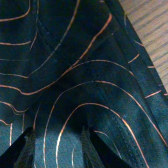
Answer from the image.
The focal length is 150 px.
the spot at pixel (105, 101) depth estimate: 9.1 centimetres
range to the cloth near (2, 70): 8.0 centimetres
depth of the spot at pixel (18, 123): 9.2 centimetres
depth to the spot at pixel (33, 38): 7.9 centimetres
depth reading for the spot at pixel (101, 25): 7.8 centimetres
